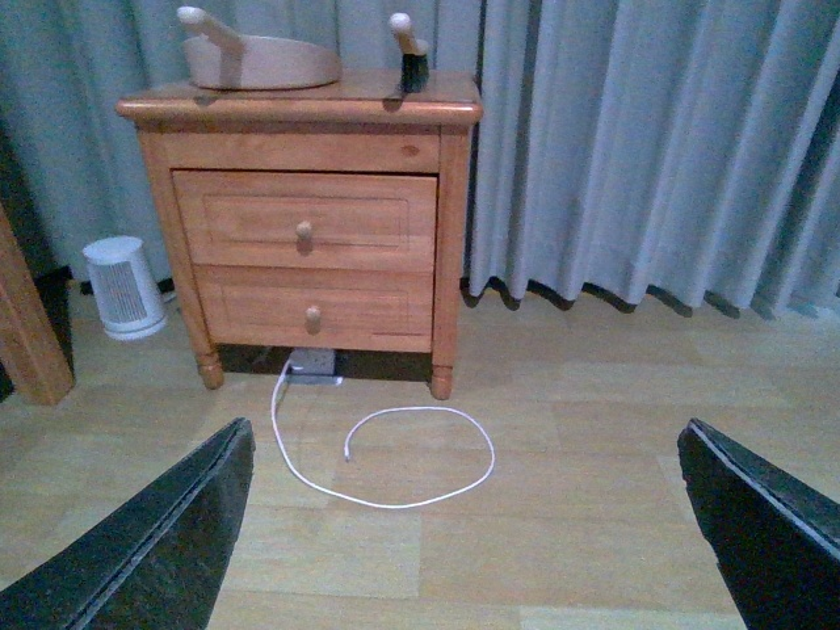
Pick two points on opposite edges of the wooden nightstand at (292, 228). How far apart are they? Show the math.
True span: about 46.0 cm
Edges: (162, 222), (462, 236)
Apparent span = sqrt((462 - 162)^2 + (236 - 222)^2) = 300 px
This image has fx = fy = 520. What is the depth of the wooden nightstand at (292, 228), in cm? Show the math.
Depth = focal length * true span / apparent span = 520 * 46.0 / 300 = 79.7 cm
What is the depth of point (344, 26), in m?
0.89
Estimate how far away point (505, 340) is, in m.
1.12
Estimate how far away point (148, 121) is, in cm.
73.4
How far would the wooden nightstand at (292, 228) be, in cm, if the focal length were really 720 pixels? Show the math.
Depth = focal length * true span / apparent span = 720 * 46.0 / 300 = 110.4 cm
